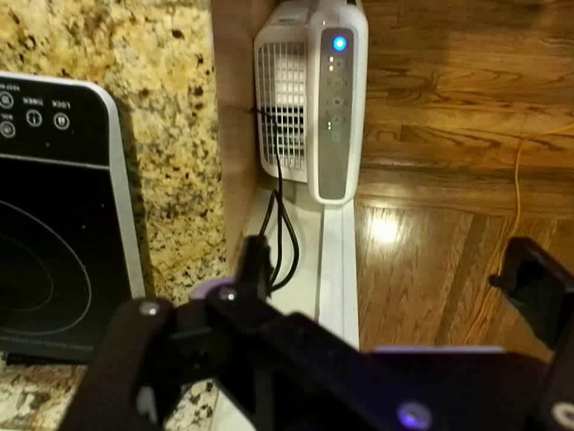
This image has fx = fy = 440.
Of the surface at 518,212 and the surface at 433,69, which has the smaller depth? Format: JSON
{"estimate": "surface at 433,69"}
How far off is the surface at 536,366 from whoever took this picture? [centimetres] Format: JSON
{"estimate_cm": 9.0}
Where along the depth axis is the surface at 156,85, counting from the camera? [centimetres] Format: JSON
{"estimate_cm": 42.3}
